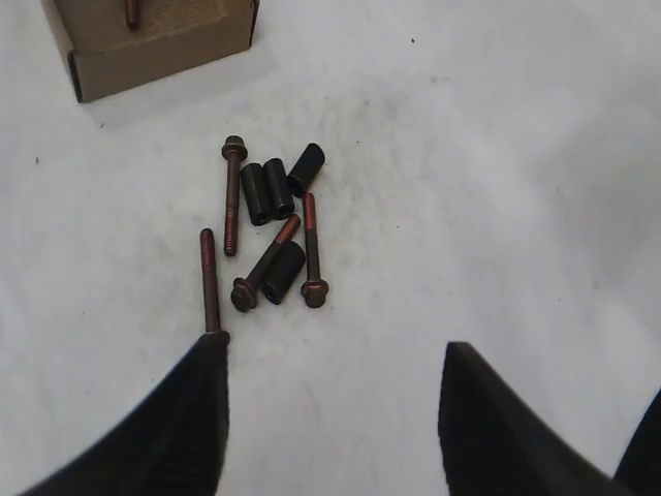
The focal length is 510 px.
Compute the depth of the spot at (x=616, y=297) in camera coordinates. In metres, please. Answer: 0.351 m, roughly.
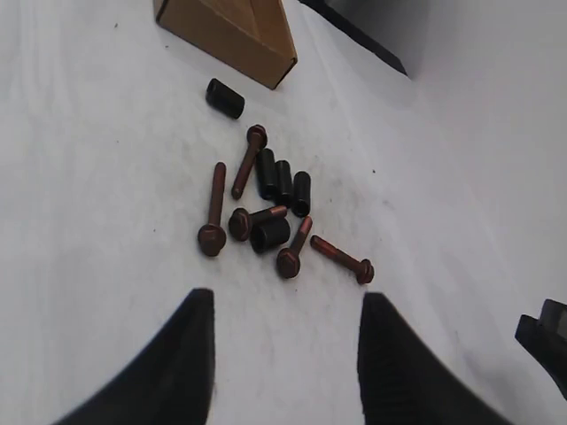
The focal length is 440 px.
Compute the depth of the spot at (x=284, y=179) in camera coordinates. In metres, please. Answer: 0.301 m, roughly.
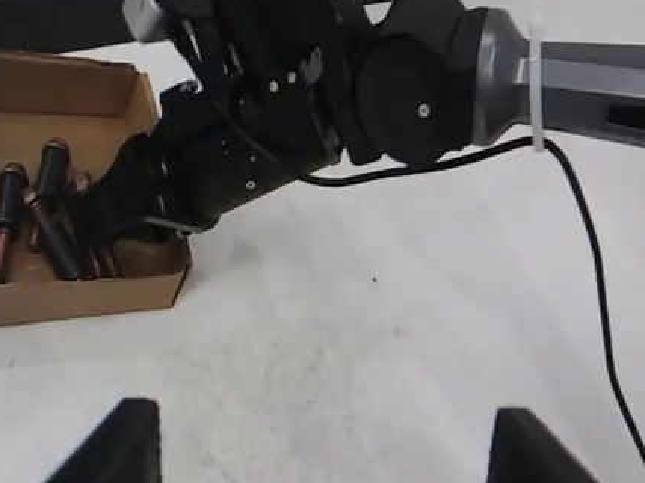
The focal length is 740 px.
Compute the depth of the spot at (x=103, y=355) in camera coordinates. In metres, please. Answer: 0.431 m, roughly.
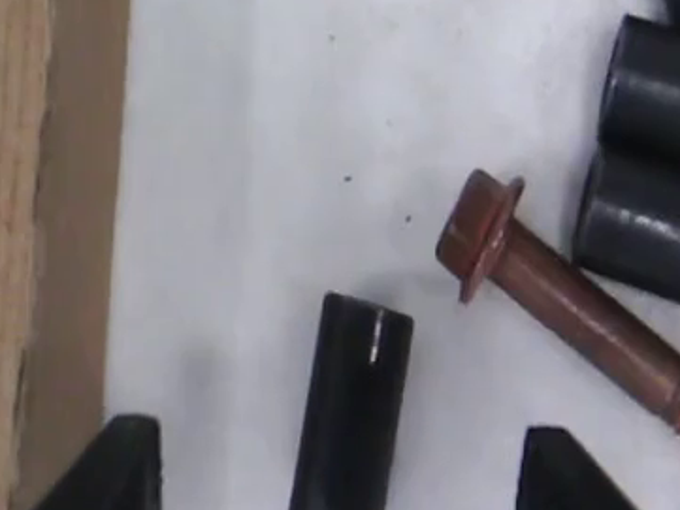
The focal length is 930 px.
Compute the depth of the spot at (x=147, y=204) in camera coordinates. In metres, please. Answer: 0.192 m, roughly.
